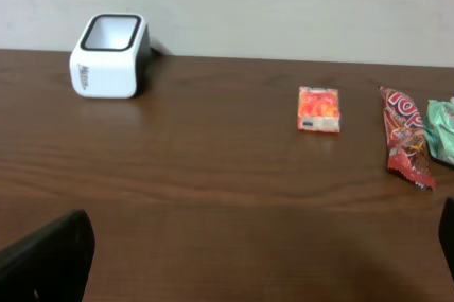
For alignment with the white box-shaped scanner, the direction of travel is left.
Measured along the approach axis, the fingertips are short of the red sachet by 255 millimeters.
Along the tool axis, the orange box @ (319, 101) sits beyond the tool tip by 332 millimeters.
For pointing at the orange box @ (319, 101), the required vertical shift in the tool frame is down.
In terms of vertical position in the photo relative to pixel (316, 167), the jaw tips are further down.
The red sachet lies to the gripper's right.
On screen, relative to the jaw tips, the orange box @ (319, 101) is higher.
